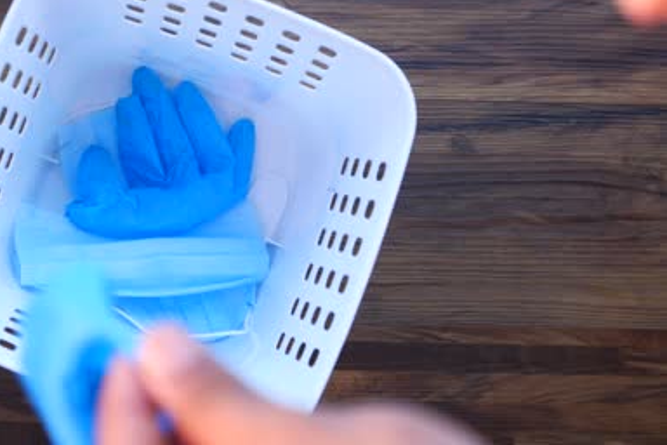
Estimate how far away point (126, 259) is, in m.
0.968
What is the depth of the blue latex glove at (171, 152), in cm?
99.9
